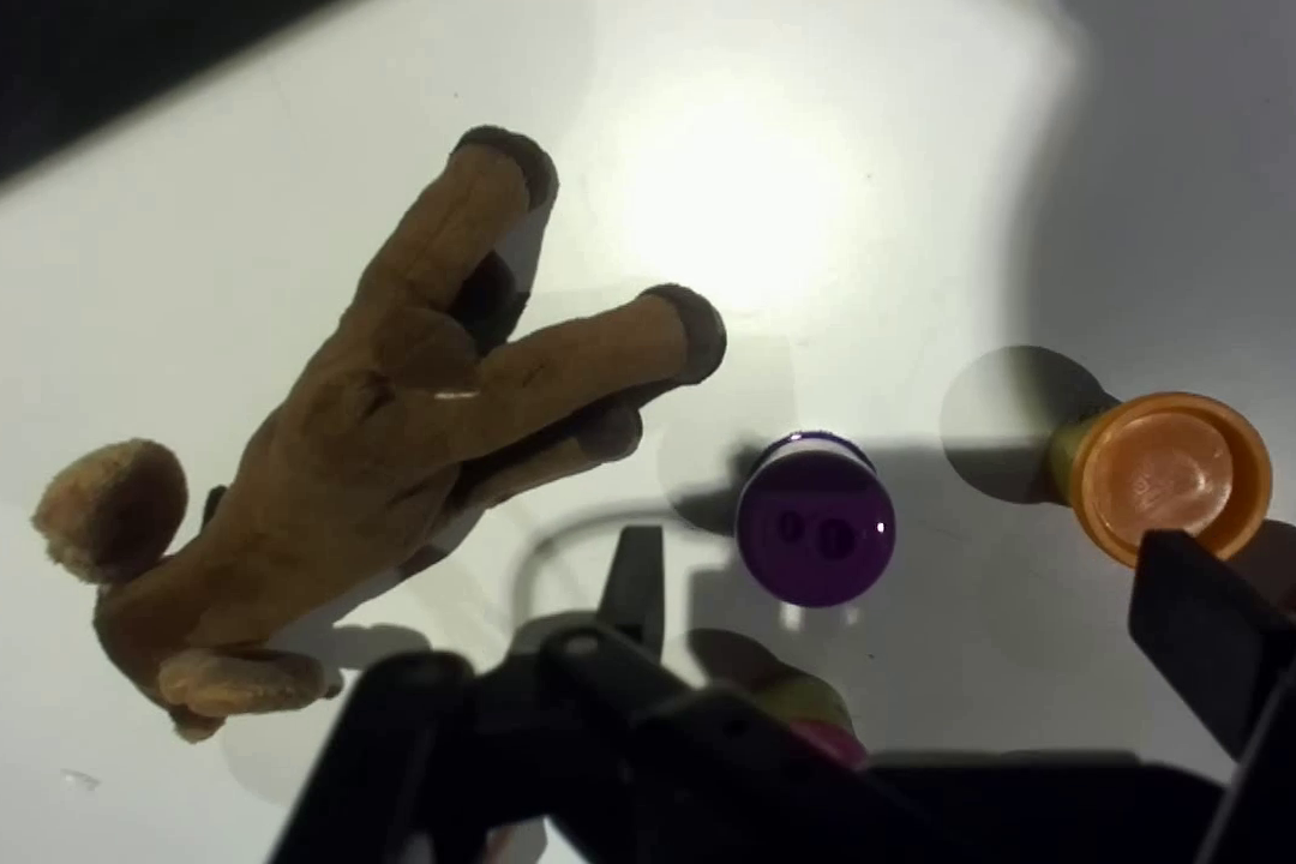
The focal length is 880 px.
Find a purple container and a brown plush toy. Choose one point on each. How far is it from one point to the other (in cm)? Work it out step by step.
Purple container: pixel (816, 528), depth ≈ 24.3 cm
Brown plush toy: pixel (359, 445), depth ≈ 23.2 cm
Offset in the image plane ≈ 12.4 cm
Depth offset = 24.3 - 23.2 = 1.1 cm
Total distance = √(offset in the image plane² + depth offset²) = √(12.4² + 1.1²) = 12.4 cm
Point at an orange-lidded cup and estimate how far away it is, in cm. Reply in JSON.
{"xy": [1167, 480], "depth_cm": 22.4}
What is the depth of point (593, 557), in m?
0.31
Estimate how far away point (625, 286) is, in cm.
30.0
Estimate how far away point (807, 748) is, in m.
0.09
